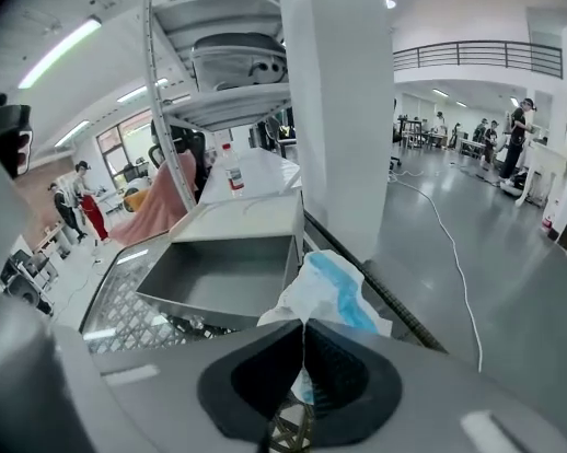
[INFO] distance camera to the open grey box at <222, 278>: 27 centimeters
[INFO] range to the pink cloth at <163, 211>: 101 centimeters
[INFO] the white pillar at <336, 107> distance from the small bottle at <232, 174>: 47 centimeters
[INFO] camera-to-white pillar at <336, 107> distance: 35 centimeters
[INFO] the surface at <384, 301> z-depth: 19 centimeters
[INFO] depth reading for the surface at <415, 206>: 108 centimeters
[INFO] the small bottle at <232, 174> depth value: 67 centimeters
